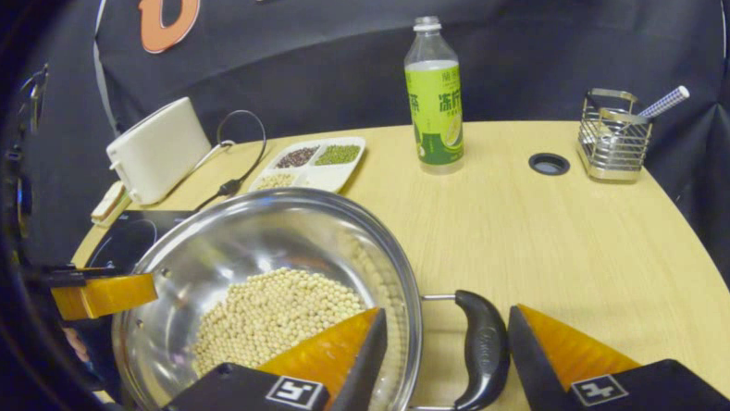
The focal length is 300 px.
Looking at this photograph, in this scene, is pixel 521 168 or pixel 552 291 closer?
pixel 552 291

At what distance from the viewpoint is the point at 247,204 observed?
0.876ft

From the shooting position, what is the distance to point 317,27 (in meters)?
0.528

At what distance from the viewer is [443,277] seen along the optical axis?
0.242 metres

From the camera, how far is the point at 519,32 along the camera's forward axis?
43.0 cm

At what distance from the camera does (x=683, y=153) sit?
1.370ft

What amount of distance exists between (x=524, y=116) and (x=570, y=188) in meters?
0.340

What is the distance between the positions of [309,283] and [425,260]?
0.355 ft

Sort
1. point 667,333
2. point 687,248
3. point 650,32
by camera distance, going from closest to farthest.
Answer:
1. point 667,333
2. point 687,248
3. point 650,32

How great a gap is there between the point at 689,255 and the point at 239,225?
44.7 cm

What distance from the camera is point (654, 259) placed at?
172 millimetres

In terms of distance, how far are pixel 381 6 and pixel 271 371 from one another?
0.644 meters

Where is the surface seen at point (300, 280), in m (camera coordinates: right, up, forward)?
(-0.062, -0.076, 0.263)

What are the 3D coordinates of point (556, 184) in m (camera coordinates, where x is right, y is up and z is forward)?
(0.222, 0.027, 0.294)

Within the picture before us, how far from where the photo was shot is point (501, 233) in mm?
262

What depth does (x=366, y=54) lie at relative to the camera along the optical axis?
54.6 cm

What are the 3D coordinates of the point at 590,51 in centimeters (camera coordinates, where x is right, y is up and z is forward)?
(43.2, 36.5, 39.4)

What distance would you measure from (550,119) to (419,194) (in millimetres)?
424

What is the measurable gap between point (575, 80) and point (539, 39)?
0.128 m

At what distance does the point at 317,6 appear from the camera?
0.500 m

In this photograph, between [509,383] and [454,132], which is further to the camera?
[454,132]

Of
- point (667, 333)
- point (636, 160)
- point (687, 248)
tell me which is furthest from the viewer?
point (636, 160)

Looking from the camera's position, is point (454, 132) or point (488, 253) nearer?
point (488, 253)
